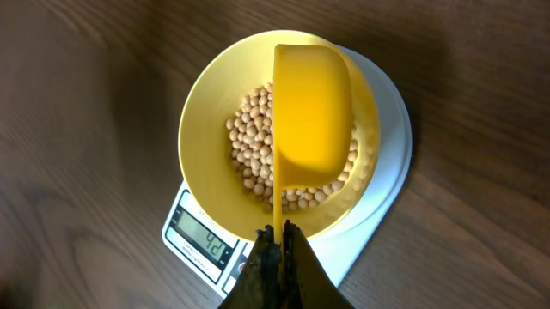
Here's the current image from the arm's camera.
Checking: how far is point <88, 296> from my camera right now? 31.0 cm.
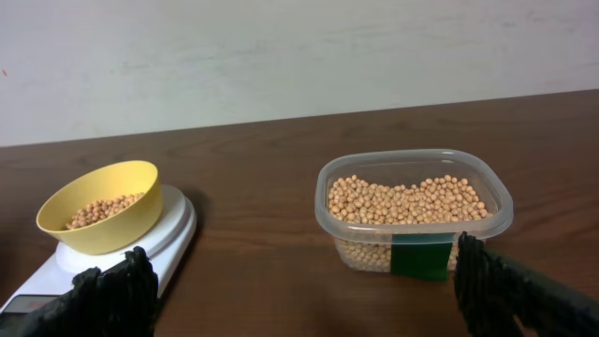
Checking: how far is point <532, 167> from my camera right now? 38.3 cm.
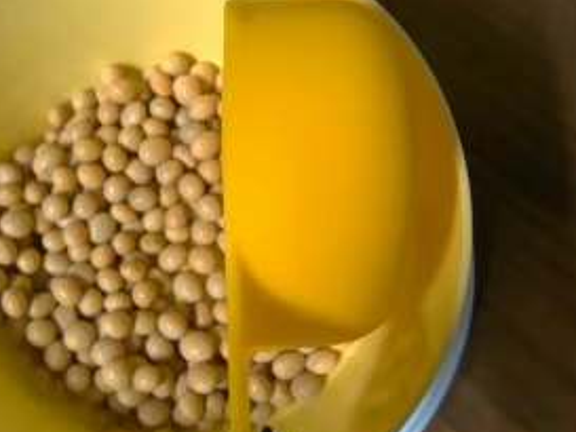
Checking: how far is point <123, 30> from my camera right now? 16.4 cm.
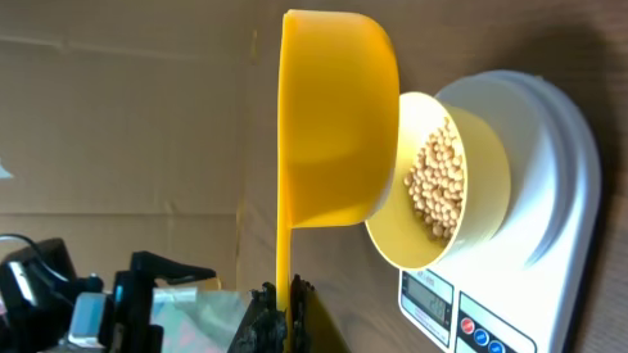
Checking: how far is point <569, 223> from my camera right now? 24.9 cm.
